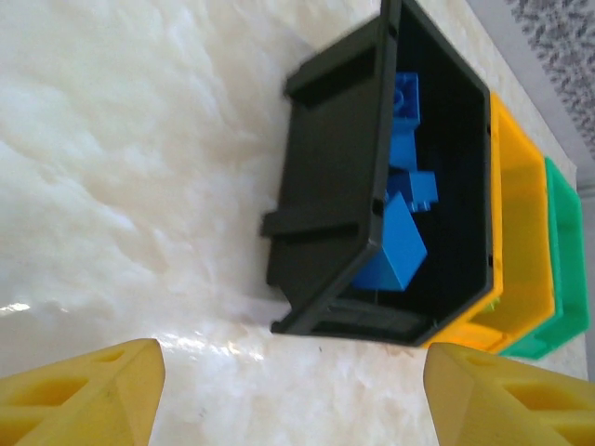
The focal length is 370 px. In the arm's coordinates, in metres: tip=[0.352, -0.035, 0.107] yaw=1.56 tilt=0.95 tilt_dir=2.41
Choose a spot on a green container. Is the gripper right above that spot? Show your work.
Green container: at (569, 322)
Where the gripper would land: (151, 333)
Gap right in the image: about 0.403 m
Gap up in the image: about -0.007 m (as if seen from straight overhead; perspective puts the point's pixel above the landing spot)
Image right, in the arm's axes = (cos(yaw), sin(yaw)) = (cos(1.56), sin(1.56)) = (0.011, 1.000)
Image up, in the arm's axes = (-sin(yaw), cos(yaw)) = (-1.000, 0.011)
Move = gap right * image right + gap up * image up = 0.403 * (0.011, 1.000) + (-0.007) * (-1.000, 0.011) = (0.011, 0.403) m
Target = tip + move = (0.352, -0.035) + (0.011, 0.403) = (0.363, 0.368) m
Length of the move = sqrt(0.011^2 + 0.403^2) = 0.403 m
Lined up (within 0.02 m)? 0.403 >= 0.02, so no
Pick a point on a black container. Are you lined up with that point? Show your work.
Black container: at (325, 228)
Where the gripper would land: (151, 333)
Gap right in the image: about 0.053 m
Gap up in the image: about 0.048 m
Image right, in the arm's axes = (cos(yaw), sin(yaw)) = (cos(1.56), sin(1.56)) = (0.011, 1.000)
Image up, in the arm's axes = (-sin(yaw), cos(yaw)) = (-1.000, 0.011)
Move = gap right * image right + gap up * image up = 0.053 * (0.011, 1.000) + 0.048 * (-1.000, 0.011) = (-0.047, 0.054) m
Target = tip + move = (0.352, -0.035) + (-0.047, 0.054) = (0.305, 0.019) m
Length of the move = sqrt((-0.047)^2 + 0.054^2) = 0.072 m
Lined up (within 0.02 m)? 0.072 >= 0.02, so no
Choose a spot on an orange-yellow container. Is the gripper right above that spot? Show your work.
Orange-yellow container: at (523, 307)
Where the gripper would land: (151, 333)
Gap right in the image: about 0.282 m
Gap up in the image: about 0.010 m
Image right, in the arm's axes = (cos(yaw), sin(yaw)) = (cos(1.56), sin(1.56)) = (0.011, 1.000)
Image up, in the arm's axes = (-sin(yaw), cos(yaw)) = (-1.000, 0.011)
Move = gap right * image right + gap up * image up = 0.282 * (0.011, 1.000) + 0.010 * (-1.000, 0.011) = (-0.007, 0.282) m
Target = tip + move = (0.352, -0.035) + (-0.007, 0.282) = (0.345, 0.247) m
Length of the move = sqrt((-0.007)^2 + 0.282^2) = 0.282 m
Lined up (within 0.02 m)? 0.282 >= 0.02, so no
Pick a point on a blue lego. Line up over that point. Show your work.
Blue lego: at (416, 186)
Where the gripper would land: (151, 333)
Gap right in the image: about 0.136 m
Gap up in the image: about 0.084 m
Image right, in the arm's axes = (cos(yaw), sin(yaw)) = (cos(1.56), sin(1.56)) = (0.011, 1.000)
Image up, in the arm's axes = (-sin(yaw), cos(yaw)) = (-1.000, 0.011)
Move = gap right * image right + gap up * image up = 0.136 * (0.011, 1.000) + 0.084 * (-1.000, 0.011) = (-0.083, 0.137) m
Target = tip + move = (0.352, -0.035) + (-0.083, 0.137) = (0.269, 0.102) m
Length of the move = sqrt((-0.083)^2 + 0.137^2) = 0.160 m
Lined up before the move (within 0.02 m)? 0.160 >= 0.02, so no
